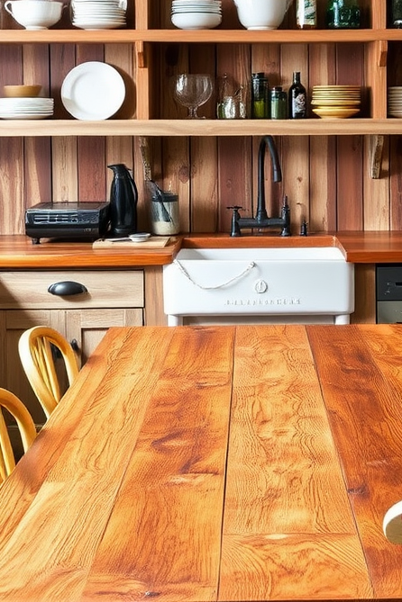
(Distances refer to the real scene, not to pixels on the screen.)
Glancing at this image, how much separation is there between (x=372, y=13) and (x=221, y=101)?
2.41ft

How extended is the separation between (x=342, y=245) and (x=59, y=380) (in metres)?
1.25

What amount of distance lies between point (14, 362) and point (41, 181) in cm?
86

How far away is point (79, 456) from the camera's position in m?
2.05

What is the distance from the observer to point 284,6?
4288 millimetres

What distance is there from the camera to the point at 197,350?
9.53 feet

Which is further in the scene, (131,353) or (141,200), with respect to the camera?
(141,200)

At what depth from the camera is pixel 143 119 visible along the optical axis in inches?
171

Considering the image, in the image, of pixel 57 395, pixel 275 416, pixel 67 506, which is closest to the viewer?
pixel 67 506

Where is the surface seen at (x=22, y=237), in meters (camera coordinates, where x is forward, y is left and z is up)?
(4.65, 0.75, 0.27)

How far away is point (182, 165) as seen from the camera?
4.64 m

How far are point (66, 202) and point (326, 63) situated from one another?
1248 millimetres

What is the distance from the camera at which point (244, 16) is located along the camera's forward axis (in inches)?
169

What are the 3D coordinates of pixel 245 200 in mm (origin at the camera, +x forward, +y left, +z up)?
(4646, -191, 433)

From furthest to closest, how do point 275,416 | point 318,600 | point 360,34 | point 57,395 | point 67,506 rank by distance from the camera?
point 360,34 → point 57,395 → point 275,416 → point 67,506 → point 318,600

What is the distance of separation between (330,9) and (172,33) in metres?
0.67

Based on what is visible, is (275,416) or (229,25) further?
(229,25)

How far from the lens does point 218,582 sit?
1511 mm

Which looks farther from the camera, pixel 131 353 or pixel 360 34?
pixel 360 34

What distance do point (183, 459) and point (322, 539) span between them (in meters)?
0.44

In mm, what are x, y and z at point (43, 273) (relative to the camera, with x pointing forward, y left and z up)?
(4148, 589, 109)

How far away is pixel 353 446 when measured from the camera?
6.74ft

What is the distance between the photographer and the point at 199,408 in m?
2.35
